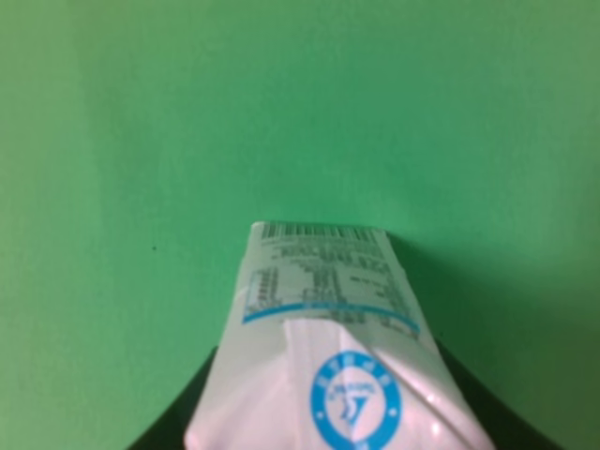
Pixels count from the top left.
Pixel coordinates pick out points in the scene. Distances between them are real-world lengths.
Compute the norm of the vector from point (217, 322) to point (397, 249).

About 2.4 in, straight-line.

If you stretched a string from point (220, 165) straight to point (450, 40), how long would it be?

Best guess: 3.0 in.

I'm wondering how far point (557, 115) is from point (391, 215).

2.2 in or so.

